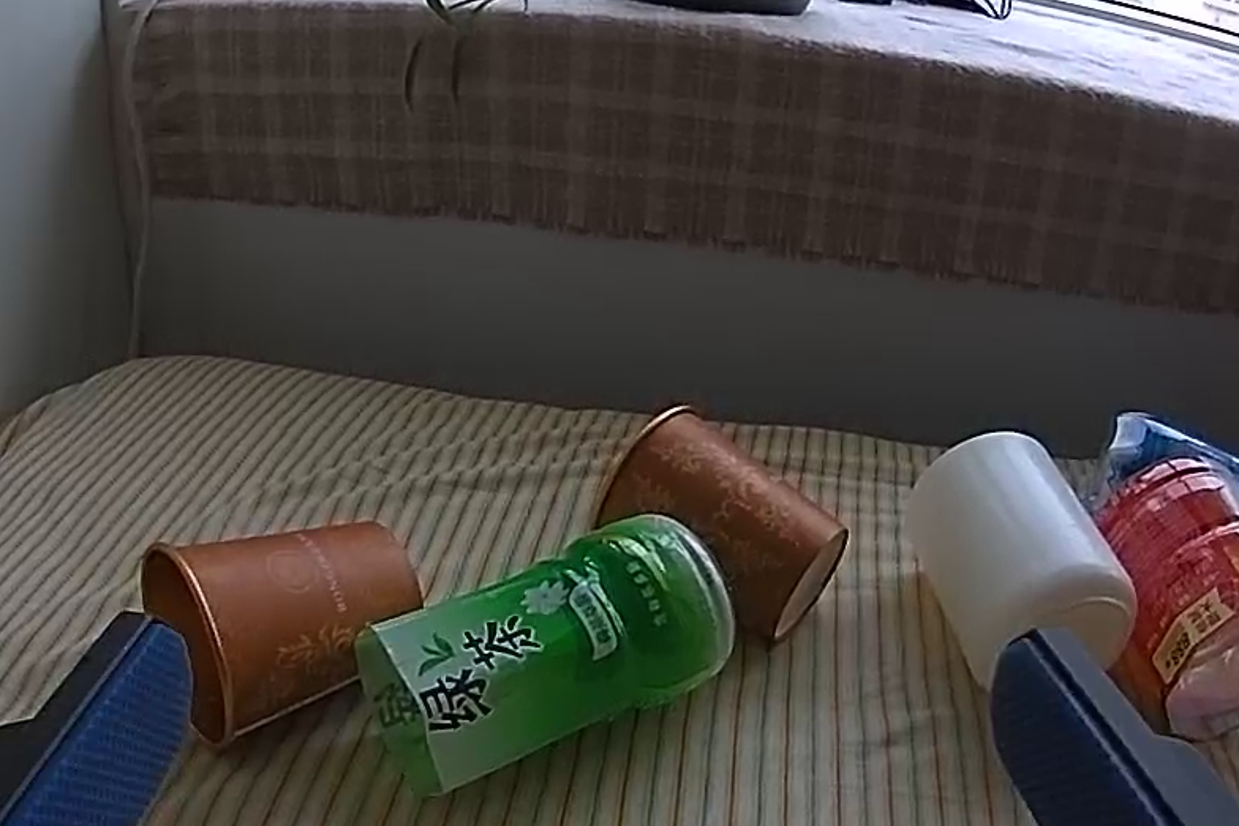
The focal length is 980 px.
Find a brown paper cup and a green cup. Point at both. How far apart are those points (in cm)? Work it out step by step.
Brown paper cup: at (266, 619), depth ~ 28.6 cm
Green cup: at (618, 626), depth ~ 29.9 cm
Gap across the image ~ 11.0 cm
Depth gap = 29.9 - 28.6 = 1.3 cm
Total distance = sqrt(gap across the image**2 + depth gap**2) = sqrt(11.0**2 + 1.3**2) = 11.1 cm
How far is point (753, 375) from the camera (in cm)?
61.2
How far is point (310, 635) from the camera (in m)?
0.296
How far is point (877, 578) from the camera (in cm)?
40.6
